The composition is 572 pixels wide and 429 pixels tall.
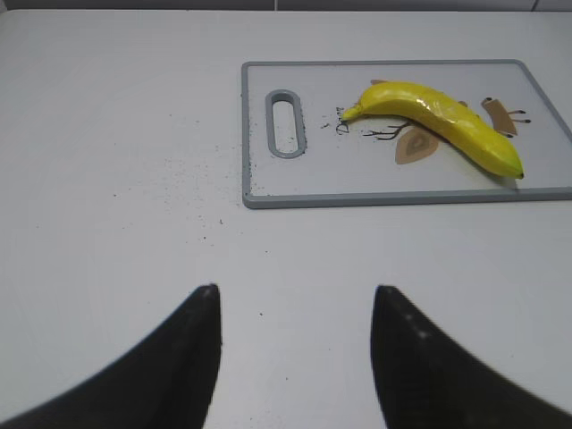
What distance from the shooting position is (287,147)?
473mm

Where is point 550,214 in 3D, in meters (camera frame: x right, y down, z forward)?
(0.251, 0.013, 0.422)

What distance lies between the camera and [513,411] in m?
0.07

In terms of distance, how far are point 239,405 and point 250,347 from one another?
0.04m

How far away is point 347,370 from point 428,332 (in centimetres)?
25.7

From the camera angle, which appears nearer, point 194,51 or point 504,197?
point 504,197

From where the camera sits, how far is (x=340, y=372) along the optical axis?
1.076 ft

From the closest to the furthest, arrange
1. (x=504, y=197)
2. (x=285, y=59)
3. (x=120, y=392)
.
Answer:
(x=120, y=392)
(x=504, y=197)
(x=285, y=59)

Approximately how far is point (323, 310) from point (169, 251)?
14.7cm

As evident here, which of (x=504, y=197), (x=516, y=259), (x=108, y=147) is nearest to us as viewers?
(x=516, y=259)

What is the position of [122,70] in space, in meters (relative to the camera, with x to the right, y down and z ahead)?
(-0.210, -0.167, 0.563)

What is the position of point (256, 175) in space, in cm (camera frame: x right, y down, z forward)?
(-3.1, -2.6, 44.6)

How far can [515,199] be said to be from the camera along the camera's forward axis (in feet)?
1.42

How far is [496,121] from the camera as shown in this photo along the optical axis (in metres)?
0.50

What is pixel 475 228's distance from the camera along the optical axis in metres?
0.41

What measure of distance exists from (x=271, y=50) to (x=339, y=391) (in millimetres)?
438

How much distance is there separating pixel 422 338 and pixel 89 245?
371 millimetres

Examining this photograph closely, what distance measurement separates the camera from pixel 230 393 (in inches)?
12.57

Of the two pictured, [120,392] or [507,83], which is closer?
[120,392]

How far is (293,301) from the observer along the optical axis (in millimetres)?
364

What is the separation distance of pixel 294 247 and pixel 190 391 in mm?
309

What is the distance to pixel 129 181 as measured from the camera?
445mm

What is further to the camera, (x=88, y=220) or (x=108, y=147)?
(x=108, y=147)
